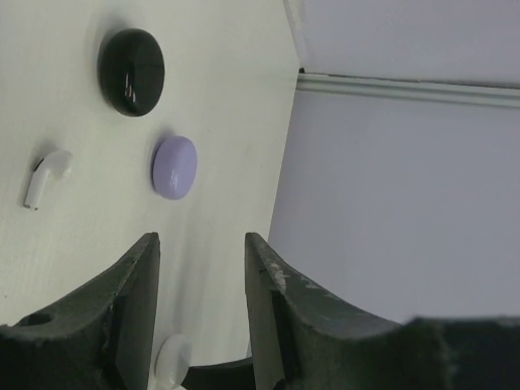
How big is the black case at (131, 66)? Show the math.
True size ≈ 4.7 cm
Edges: (131, 28), (131, 116)
Size in pixels = 116 - 28 = 88 px
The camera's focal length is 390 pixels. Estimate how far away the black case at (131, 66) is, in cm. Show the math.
Distance from the camera = focal length * true size / size in pixels = 390 * 4.7 / 88 = 20.8 cm
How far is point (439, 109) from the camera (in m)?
0.774
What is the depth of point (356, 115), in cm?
82.9
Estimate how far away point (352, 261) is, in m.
0.806
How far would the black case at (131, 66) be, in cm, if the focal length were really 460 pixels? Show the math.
Distance from the camera = focal length * true size / size in pixels = 460 * 4.7 / 88 = 24.6 cm
